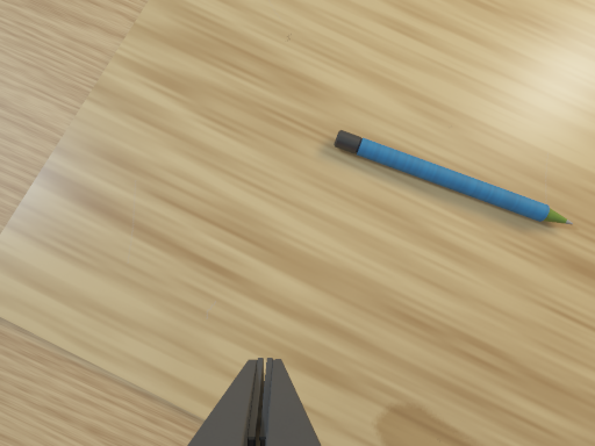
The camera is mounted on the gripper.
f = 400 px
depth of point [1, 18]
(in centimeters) Close to 21.3 centimeters.
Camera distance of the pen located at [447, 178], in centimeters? 19.6 centimeters, roughly.
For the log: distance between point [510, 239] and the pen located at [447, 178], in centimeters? I'd say 4.6 centimeters.
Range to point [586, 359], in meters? 0.192 meters or so.
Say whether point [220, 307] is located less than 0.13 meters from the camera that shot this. no
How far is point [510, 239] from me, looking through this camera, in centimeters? Estimated at 20.1 centimeters.
